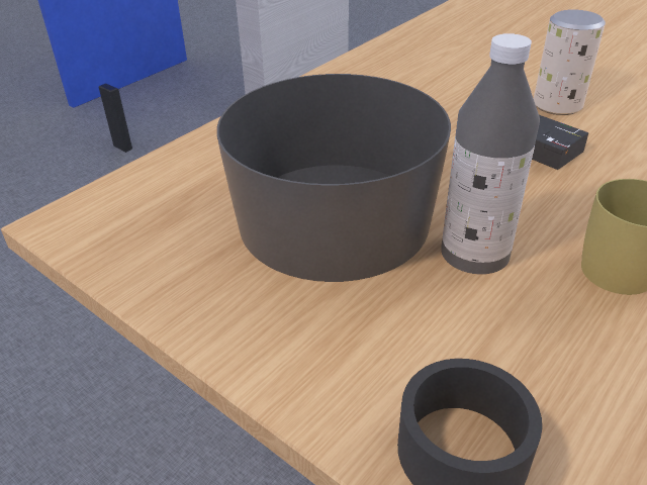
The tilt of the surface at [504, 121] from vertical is 26 degrees.
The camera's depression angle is 38 degrees.
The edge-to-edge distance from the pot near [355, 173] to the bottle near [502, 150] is 0.7 cm.
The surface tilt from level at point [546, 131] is 0 degrees.
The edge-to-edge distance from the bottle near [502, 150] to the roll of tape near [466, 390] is 15.2 cm.
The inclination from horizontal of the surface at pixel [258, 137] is 85 degrees.
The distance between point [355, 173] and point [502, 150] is 24.7 cm.
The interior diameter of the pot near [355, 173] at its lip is 22.1 cm.
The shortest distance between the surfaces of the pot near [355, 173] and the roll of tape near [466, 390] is 14.7 cm.
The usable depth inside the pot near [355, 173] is 11.2 cm.
